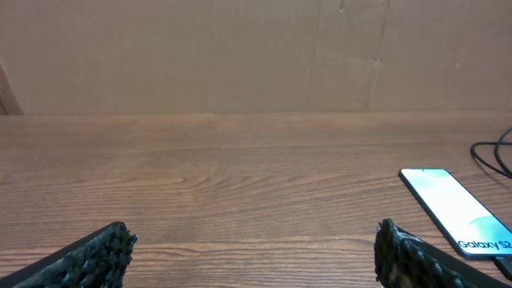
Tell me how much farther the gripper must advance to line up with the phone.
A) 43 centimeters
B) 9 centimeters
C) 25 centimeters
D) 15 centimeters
D

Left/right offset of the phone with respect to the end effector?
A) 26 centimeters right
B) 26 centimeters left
A

